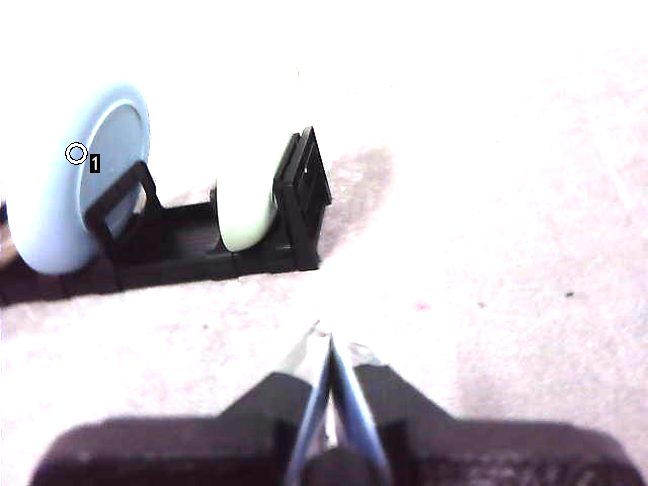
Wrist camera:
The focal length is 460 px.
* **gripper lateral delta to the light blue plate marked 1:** 18.3 centimetres to the left.
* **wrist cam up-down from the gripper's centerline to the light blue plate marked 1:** 1.2 centimetres up.
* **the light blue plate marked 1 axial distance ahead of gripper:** 21.6 centimetres.
